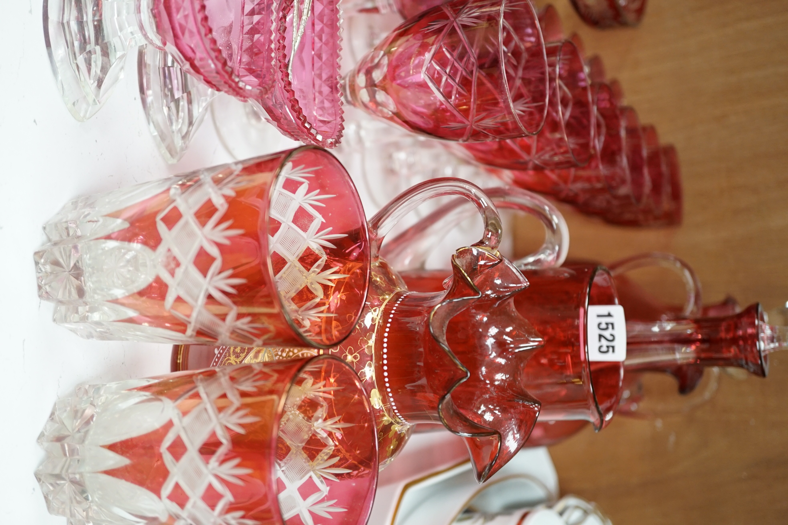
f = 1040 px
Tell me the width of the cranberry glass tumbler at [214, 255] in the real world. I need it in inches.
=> About 3.0 in.
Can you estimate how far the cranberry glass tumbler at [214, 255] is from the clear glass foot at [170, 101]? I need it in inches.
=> About 5.3 in.
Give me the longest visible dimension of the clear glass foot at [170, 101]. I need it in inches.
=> About 2.2 in.
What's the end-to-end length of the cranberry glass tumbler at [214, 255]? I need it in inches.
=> About 5.7 in.
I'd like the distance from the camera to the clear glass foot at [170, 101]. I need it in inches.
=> About 20.6 in.
